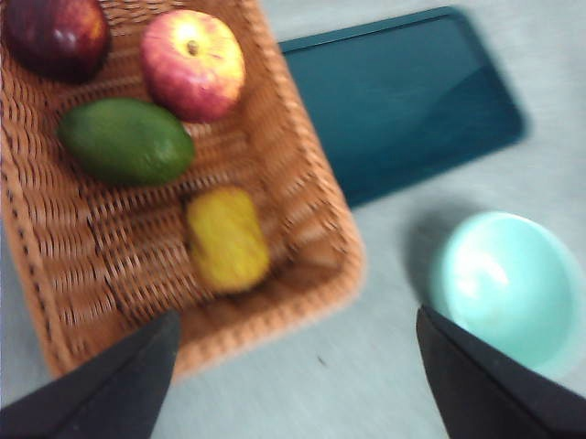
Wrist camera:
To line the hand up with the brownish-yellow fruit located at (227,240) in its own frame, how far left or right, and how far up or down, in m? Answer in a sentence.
To center the brownish-yellow fruit located at (227,240) on the tool axis, the gripper moves 0.049 m to the left and 0.037 m down.
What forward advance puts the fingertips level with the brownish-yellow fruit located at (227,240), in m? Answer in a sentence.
Only counting the approach direction, the brownish-yellow fruit located at (227,240) is forward of the fingertip plane by 0.146 m.
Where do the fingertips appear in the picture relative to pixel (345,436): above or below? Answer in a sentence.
In the picture, the fingertips are above pixel (345,436).
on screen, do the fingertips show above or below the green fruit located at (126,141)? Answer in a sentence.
In the 2D image, the fingertips are below the green fruit located at (126,141).
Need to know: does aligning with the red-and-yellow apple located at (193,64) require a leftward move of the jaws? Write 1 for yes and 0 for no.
1
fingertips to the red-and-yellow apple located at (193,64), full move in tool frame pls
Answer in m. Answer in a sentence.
Measured from the fingertips in the gripper's frame, the red-and-yellow apple located at (193,64) lies 0.069 m to the left, 0.071 m up and 0.180 m forward.
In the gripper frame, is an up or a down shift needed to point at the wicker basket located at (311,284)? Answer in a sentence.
In the gripper frame, the vertical direction toward the wicker basket located at (311,284) is down.
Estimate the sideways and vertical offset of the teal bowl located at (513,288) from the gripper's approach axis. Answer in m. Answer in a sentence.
In the gripper frame, pointing the fingers straight at the teal bowl located at (513,288) calls for a shift of 0.192 m to the right and 0.120 m down.
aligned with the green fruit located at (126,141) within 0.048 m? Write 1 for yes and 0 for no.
0
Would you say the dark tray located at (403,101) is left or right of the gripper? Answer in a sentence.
Compared with the jaws, the dark tray located at (403,101) is off to the right.
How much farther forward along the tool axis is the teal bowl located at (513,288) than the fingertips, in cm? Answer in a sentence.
To be level with the teal bowl located at (513,288), the gripper must still advance 22.8 cm.
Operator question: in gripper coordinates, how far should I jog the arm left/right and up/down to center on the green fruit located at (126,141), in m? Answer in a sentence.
In the end effector's frame, pointing the fingers straight at the green fruit located at (126,141) calls for a shift of 0.110 m to the left and 0.025 m up.
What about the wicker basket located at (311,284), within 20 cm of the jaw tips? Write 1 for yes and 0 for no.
1
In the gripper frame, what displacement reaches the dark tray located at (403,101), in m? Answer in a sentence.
In the gripper's frame, the offset from the fingertips to the dark tray located at (403,101) is 0.097 m to the right, 0.038 m up and 0.304 m forward.
